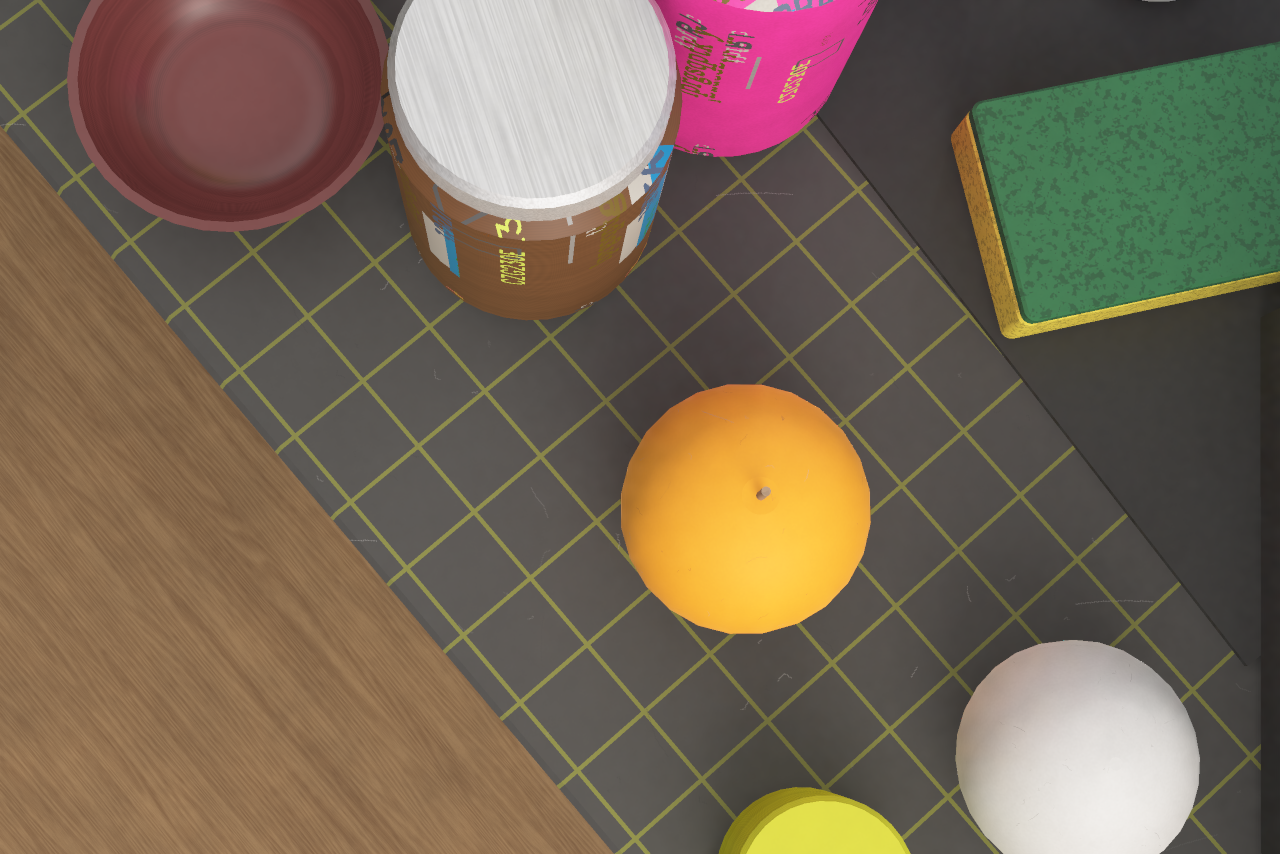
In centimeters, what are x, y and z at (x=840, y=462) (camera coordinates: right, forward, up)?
(5.5, 46.6, -1.0)

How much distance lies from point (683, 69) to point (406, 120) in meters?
0.091

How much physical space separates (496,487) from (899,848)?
0.518 ft

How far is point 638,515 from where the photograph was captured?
0.469m

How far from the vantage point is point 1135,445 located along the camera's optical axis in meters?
0.529

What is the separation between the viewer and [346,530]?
0.512 meters

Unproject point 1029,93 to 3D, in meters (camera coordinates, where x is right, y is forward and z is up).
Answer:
(0.117, 0.514, 0.100)

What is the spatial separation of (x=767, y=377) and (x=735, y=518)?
84mm

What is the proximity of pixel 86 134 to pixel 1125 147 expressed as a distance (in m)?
0.308

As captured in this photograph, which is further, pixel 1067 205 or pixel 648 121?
pixel 1067 205

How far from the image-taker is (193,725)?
1128 millimetres

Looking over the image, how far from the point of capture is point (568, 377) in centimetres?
52.3

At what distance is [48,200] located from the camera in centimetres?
117.5

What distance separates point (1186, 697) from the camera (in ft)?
1.707

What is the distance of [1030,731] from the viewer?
45.7cm

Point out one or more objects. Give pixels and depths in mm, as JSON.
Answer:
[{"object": "ball", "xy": [1077, 753], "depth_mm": 450}, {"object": "bowl", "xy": [227, 104], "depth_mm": 524}]

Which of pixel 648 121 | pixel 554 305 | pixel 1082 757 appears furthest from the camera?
pixel 554 305

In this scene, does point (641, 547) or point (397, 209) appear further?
point (397, 209)
